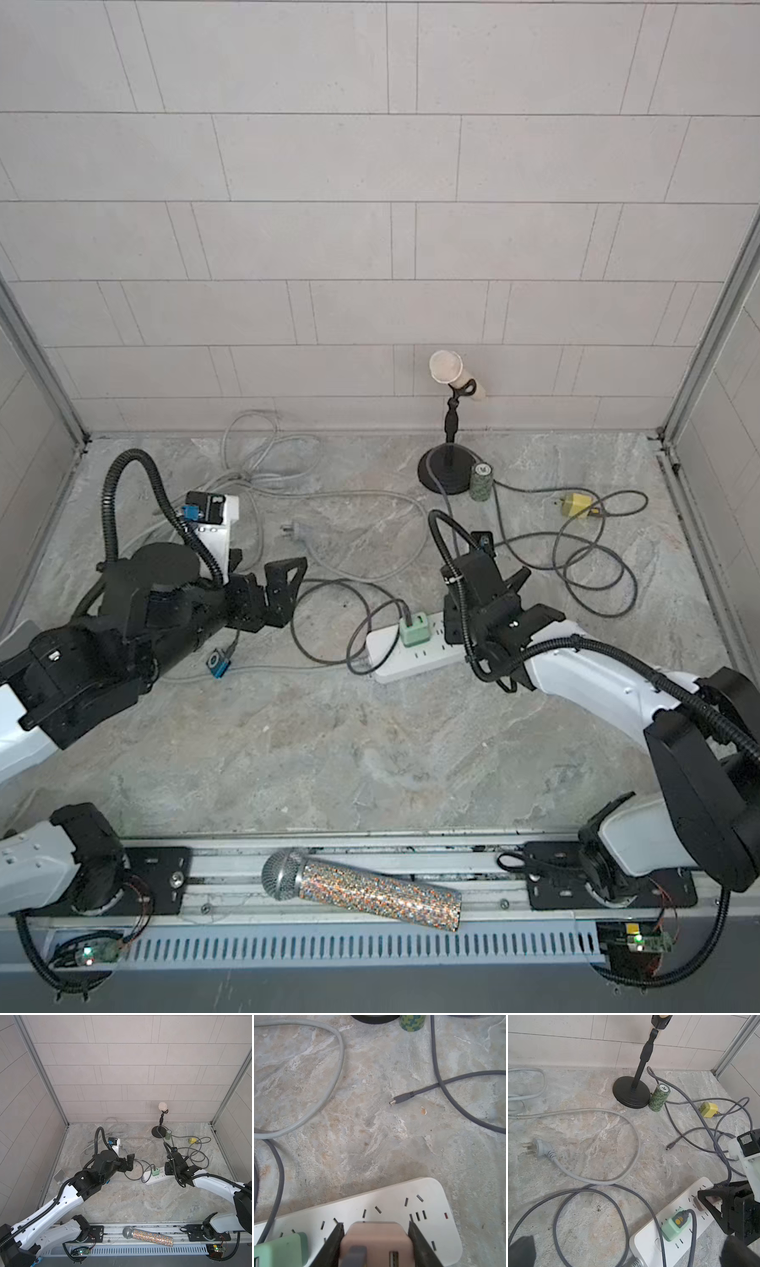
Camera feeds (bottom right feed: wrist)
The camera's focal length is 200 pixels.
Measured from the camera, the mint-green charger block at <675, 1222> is 12.5 in away.
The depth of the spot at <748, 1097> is 29.2 in.
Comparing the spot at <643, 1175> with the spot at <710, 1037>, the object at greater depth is the spot at <710, 1037>.
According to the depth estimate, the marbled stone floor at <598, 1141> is 17.4 in from the camera.
